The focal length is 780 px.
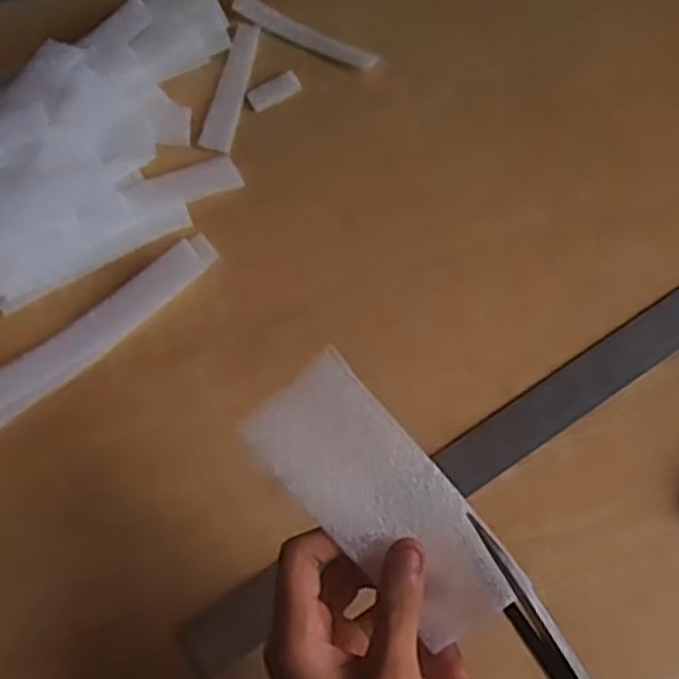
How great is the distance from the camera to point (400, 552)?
0.321 metres

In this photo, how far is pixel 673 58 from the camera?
533 mm

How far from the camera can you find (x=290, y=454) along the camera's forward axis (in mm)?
332

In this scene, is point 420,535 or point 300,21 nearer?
point 420,535

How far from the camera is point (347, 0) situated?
1.817 feet

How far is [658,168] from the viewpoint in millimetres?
491

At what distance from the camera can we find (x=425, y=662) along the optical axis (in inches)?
12.58

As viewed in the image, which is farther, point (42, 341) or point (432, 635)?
point (42, 341)

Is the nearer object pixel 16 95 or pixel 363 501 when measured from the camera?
pixel 363 501

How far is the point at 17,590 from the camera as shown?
42.1 cm

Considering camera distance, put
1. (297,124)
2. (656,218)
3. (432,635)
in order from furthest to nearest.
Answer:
(297,124) > (656,218) > (432,635)

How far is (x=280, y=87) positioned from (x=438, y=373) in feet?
0.752

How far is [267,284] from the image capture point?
0.482 metres

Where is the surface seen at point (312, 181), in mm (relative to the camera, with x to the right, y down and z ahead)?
(-17, -100, 518)

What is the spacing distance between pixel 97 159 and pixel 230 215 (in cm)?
8.6

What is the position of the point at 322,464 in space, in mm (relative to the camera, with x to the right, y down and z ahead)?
(-7, 54, 331)

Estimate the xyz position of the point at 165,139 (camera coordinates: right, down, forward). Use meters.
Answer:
(-0.109, -0.124, 0.509)

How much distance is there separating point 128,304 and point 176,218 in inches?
2.49

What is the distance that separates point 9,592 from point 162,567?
8.1cm

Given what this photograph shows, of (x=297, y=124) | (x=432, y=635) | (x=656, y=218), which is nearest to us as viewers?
(x=432, y=635)

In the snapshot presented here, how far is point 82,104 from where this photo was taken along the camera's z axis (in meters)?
0.494

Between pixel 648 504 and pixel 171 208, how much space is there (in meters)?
0.333

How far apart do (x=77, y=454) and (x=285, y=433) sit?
0.590 feet
